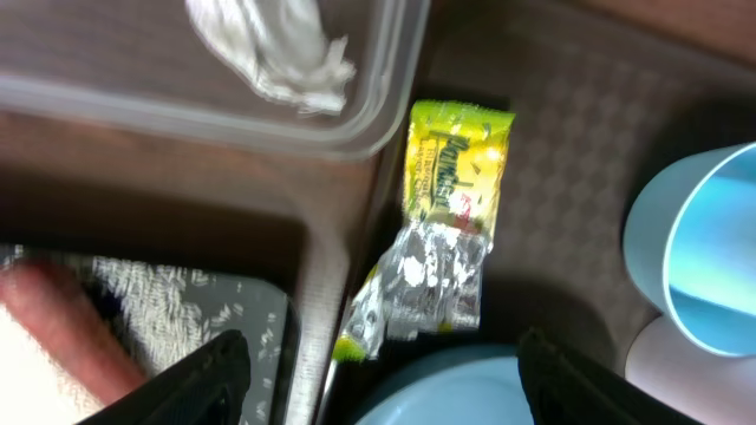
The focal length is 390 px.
So, is the small light blue cup currently right of my fingers? Answer: yes
If a person nudged the silver foil wrapper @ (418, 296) into line with the gripper, toward which side of the image would they nudge it? Answer: left
Looking at this image, if the gripper moves 0.08 m forward, will the fingertips travel beyond the small light blue cup? Answer: no
